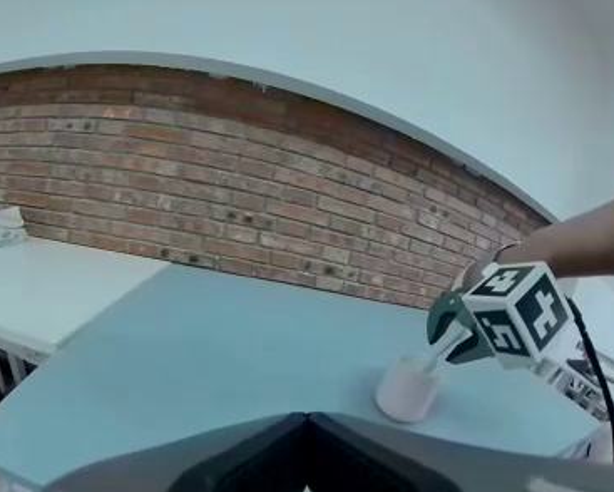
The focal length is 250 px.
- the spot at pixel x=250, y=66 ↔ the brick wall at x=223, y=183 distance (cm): 36.5
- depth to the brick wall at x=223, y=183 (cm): 80.7
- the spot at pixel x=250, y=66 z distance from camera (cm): 65.1
